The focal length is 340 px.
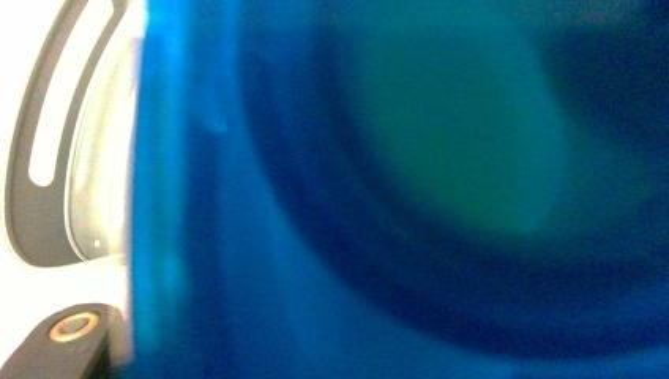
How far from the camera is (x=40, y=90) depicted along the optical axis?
6.99 inches

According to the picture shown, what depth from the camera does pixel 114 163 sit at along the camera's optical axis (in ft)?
0.663

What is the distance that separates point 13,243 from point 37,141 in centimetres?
5.5

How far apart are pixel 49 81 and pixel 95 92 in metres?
0.026

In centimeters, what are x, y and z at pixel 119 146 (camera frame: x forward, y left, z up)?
(20.3, 12.9, 2.6)

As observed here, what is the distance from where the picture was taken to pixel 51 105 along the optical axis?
188 mm

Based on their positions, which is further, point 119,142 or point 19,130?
point 119,142

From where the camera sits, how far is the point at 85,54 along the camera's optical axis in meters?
0.203

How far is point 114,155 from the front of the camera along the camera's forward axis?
203mm

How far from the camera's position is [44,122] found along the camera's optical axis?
0.609 ft

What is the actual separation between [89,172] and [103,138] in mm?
22

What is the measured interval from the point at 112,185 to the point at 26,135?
0.150ft

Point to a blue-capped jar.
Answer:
(411,196)

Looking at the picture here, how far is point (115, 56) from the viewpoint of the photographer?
21.0 centimetres

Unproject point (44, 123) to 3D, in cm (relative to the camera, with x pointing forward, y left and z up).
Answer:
(18.6, 15.9, 3.6)

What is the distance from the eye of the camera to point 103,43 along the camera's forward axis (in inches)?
8.16
